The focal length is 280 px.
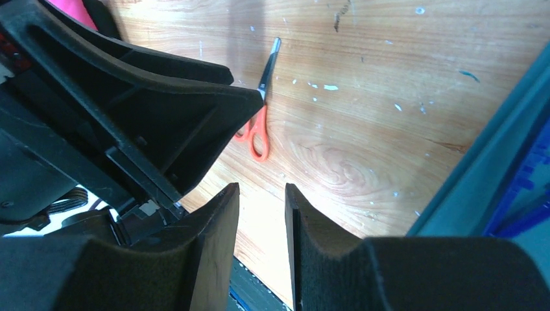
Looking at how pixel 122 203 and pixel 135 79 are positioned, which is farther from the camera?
pixel 122 203

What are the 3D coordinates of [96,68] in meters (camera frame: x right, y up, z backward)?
(-0.065, 0.032, -0.103)

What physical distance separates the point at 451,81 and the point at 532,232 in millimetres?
64

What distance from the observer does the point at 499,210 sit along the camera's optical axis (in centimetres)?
10.5

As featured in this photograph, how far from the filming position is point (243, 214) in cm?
26.7

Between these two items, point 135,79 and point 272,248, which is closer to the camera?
point 135,79

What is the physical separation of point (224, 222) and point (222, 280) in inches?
0.85

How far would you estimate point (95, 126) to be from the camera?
11.6 cm

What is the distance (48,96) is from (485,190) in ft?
0.57

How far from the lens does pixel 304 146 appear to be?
0.18 meters

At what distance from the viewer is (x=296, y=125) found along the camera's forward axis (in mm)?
181

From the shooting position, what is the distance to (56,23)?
3.34 inches

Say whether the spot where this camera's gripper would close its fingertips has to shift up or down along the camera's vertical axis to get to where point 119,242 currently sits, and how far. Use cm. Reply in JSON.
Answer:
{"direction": "down", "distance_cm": 9.8}

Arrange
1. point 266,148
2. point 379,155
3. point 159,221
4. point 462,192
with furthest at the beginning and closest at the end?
point 159,221 → point 266,148 → point 379,155 → point 462,192

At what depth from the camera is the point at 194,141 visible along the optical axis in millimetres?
154

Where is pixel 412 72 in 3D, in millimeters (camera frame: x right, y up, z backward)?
(61, 35, -120)

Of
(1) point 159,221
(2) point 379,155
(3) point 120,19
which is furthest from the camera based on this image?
(1) point 159,221

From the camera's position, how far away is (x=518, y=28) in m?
0.09

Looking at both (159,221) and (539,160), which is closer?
(539,160)

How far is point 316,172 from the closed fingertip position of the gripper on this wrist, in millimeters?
47

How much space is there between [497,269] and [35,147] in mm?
130

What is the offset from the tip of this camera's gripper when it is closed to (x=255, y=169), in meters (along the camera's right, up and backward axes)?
(-0.008, 0.007, -0.080)

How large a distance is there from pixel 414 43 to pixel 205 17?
0.16m

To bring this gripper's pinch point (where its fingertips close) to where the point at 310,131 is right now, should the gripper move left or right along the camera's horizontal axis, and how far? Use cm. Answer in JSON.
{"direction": "right", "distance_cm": 3.0}

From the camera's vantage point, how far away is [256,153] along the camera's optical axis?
22.1 centimetres

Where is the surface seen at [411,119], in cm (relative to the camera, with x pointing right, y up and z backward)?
(6.3, 1.6, -12.6)

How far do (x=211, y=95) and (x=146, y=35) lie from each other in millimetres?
210
